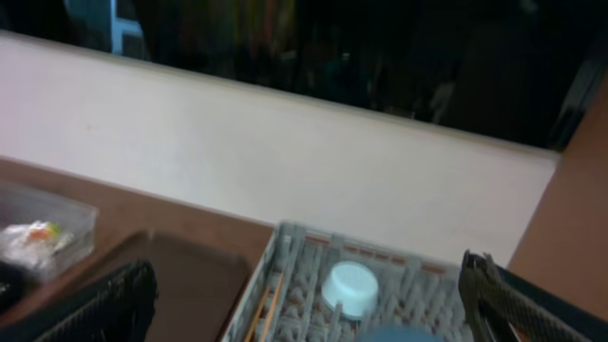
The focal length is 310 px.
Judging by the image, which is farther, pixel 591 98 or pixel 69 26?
pixel 69 26

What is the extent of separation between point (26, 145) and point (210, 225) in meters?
0.650

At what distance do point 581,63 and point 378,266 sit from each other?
2.206 feet

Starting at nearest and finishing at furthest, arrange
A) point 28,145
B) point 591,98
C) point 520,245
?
point 591,98 → point 520,245 → point 28,145

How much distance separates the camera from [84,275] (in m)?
0.605

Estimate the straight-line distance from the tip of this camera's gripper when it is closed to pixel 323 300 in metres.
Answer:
0.599

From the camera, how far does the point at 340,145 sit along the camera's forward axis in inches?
32.18

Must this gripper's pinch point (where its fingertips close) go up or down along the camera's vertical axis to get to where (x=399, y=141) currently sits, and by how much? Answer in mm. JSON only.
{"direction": "up", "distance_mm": 108}

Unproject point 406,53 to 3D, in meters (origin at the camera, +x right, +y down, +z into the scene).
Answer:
(0.260, -0.287, 0.760)

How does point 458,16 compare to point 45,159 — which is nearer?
point 458,16

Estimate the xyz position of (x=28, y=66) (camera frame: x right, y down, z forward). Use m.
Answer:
(-0.772, -0.290, 0.864)

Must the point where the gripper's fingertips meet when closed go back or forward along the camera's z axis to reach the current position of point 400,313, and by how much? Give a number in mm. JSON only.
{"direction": "forward", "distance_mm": 554}

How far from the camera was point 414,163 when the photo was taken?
807 mm

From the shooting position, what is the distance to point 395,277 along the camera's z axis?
71.1 centimetres

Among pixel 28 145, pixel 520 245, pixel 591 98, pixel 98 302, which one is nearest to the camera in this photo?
pixel 98 302

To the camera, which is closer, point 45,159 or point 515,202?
point 515,202

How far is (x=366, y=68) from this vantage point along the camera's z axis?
782 mm

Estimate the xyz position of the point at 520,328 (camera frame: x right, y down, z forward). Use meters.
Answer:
(0.047, 0.034, 0.065)

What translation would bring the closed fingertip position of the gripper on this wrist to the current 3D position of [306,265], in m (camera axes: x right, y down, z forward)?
(0.013, 0.195, 0.643)

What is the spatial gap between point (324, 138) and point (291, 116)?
0.104m

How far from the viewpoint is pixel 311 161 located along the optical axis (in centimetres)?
84.0

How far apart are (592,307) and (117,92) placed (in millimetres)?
1209

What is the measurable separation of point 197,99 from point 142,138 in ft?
0.688

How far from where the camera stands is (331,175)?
0.846 m

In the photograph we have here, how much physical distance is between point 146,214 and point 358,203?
584mm

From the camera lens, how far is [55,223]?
67.5 cm

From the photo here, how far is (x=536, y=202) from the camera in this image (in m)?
0.798
